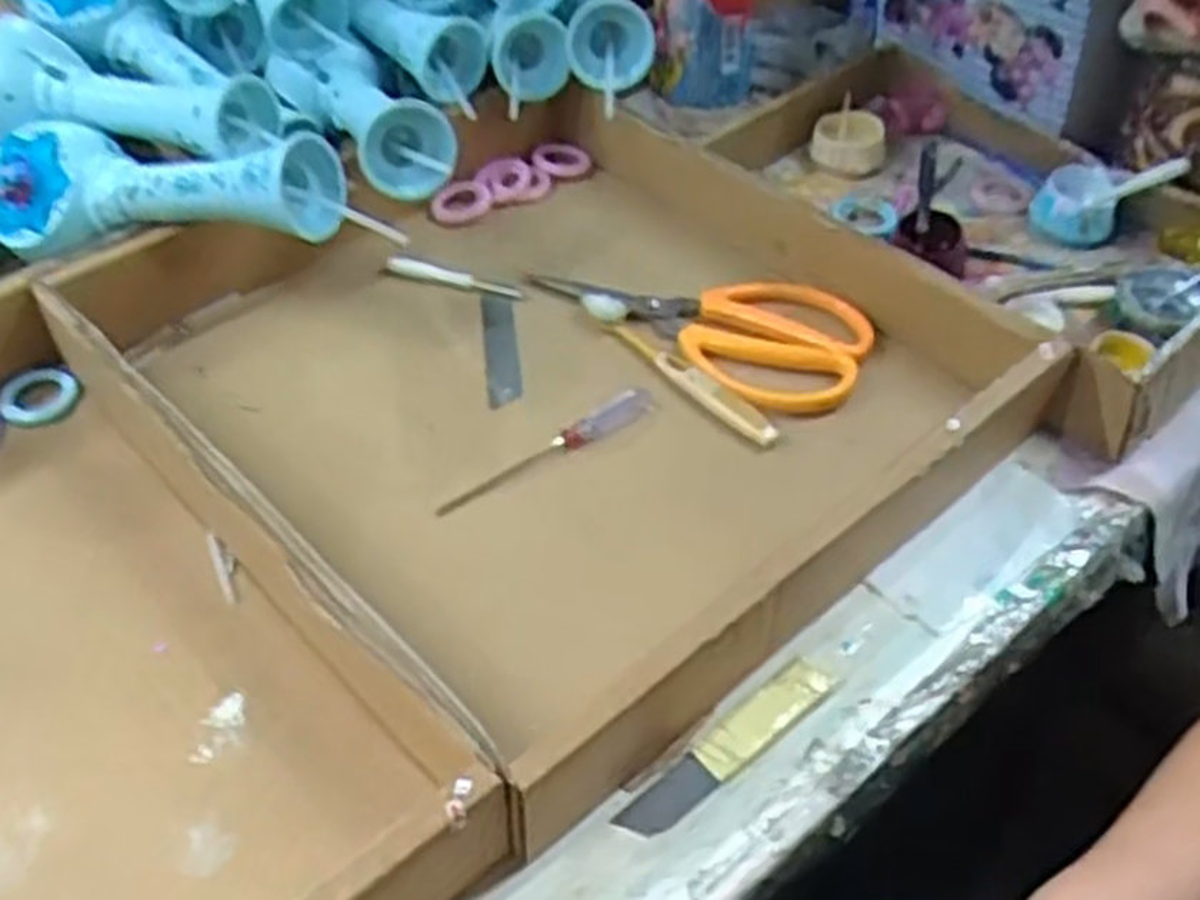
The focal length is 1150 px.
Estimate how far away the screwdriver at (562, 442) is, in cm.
55.1
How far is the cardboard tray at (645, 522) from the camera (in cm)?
57.3
